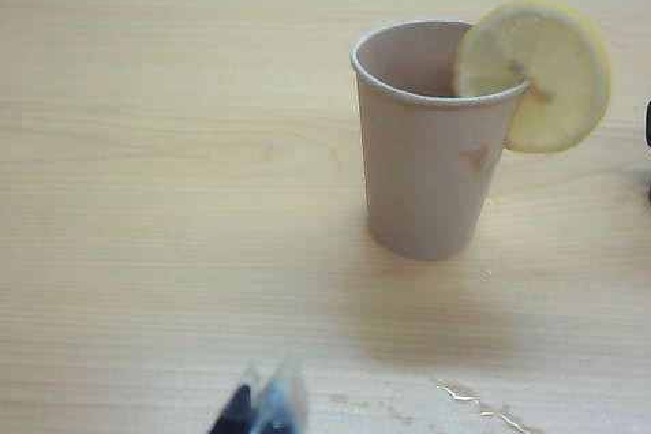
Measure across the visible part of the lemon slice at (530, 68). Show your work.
Physical size ≈ 6.0 cm
Opposite edges: (482, 18), (592, 131)
Size in the image = √((592 - 482)² + (131 - 18)²) = 158 px
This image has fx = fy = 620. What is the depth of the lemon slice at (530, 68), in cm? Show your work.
Distance = focal length × physical size / size in the image = 620 × 6.0 / 158 = 23.5 cm
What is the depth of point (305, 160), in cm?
35.7
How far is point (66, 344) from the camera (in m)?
0.253
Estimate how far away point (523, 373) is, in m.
0.242
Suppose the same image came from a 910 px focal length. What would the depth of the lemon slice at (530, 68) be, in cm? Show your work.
Distance = focal length × physical size / size in the image = 910 × 6.0 / 158 = 34.6 cm
